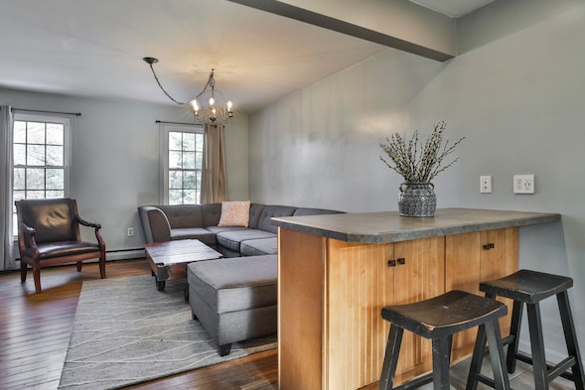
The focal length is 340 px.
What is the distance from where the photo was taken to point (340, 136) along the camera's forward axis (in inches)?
144

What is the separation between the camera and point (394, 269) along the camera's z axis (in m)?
1.59

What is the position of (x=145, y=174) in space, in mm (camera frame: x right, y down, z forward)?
(-2275, -320, 5175)

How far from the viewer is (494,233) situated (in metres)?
2.02

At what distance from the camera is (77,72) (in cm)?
368

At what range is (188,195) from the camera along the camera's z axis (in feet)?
18.1

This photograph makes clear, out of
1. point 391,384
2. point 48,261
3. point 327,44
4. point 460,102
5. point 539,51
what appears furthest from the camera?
point 48,261

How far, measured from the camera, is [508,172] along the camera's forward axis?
2.16m

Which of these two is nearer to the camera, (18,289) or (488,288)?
(488,288)

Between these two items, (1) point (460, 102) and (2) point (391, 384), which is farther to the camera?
(1) point (460, 102)

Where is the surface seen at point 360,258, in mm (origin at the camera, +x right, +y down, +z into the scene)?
(299, 282, 1487)

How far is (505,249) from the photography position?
209 cm

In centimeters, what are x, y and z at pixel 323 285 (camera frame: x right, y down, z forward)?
(13, 38, 141)

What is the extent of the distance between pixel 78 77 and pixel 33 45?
35.8 inches

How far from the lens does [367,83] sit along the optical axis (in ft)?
10.8

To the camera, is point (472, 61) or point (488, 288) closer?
point (488, 288)

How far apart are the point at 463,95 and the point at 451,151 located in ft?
1.29

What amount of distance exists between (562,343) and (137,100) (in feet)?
17.5

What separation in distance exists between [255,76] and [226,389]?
317 cm

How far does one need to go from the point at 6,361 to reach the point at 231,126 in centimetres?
443

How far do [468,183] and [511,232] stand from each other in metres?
0.44

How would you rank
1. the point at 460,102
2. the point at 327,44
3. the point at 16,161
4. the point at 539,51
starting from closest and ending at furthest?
the point at 539,51
the point at 460,102
the point at 327,44
the point at 16,161

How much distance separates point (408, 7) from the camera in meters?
2.19
